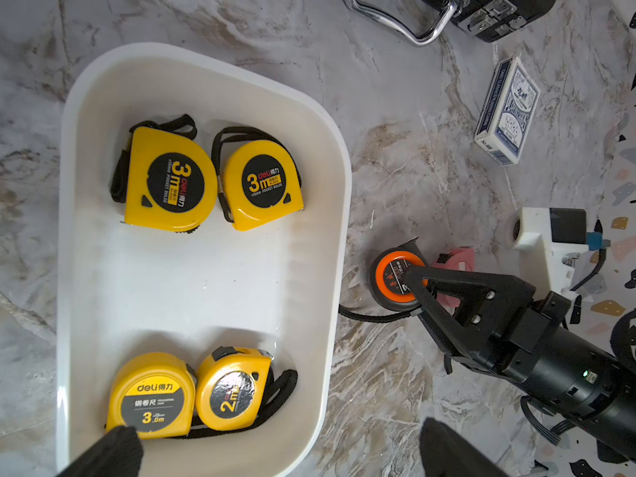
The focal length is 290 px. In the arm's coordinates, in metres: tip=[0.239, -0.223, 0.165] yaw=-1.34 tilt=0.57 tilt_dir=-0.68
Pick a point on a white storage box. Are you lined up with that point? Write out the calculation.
White storage box: pixel (182, 295)
Going straight down, the gripper lands at: (193, 317)
Offset right in the image ~ -0.008 m
Offset up in the image ~ 0.017 m
Image right, in the arm's axes = (cos(yaw), sin(yaw)) = (cos(-1.34), sin(-1.34)) = (0.229, -0.973)
Image up, in the arm's axes = (-sin(yaw), cos(yaw)) = (0.973, 0.229)
Move = offset right * image right + offset up * image up = -0.008 * (0.229, -0.973) + 0.017 * (0.973, 0.229) = (0.015, 0.012) m
New position = tip + move = (0.239, -0.223) + (0.015, 0.012) = (0.254, -0.211) m
Distance to move = sqrt(0.015**2 + 0.012**2) = 0.019 m
Lined up (within 0.02 m)? 0.019 < 0.02, so yes
